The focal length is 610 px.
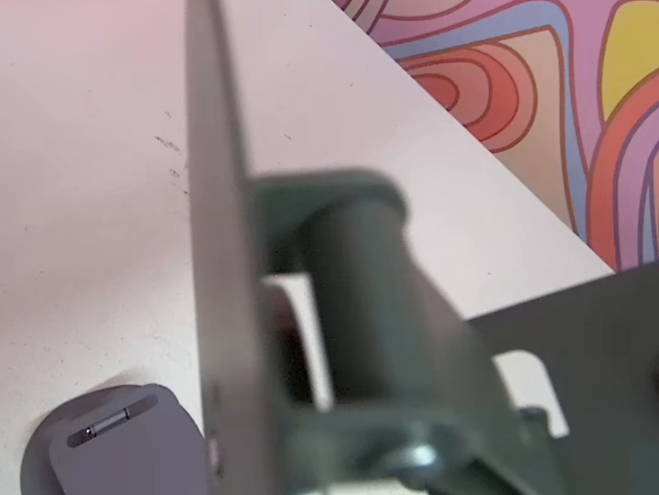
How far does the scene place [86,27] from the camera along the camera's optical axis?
0.432 metres

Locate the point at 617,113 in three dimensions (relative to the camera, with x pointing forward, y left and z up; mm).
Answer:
(582, -249, 111)

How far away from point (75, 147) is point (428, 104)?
1.139ft

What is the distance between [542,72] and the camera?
0.609m

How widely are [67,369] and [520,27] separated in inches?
20.11

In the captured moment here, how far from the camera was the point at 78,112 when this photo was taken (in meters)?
0.376

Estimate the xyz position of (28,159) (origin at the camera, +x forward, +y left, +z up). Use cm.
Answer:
(33.4, 17.4, 4.8)

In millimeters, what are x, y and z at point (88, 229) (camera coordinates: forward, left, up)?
(326, 135, 10)

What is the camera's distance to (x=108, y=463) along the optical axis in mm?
239

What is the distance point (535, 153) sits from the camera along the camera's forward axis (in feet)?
2.087

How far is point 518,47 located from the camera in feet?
2.015

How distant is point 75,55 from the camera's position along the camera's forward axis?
0.406m

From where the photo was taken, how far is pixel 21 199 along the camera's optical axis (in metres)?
0.316

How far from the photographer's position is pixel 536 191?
64.8 centimetres

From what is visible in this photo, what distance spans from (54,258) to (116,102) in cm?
13.5
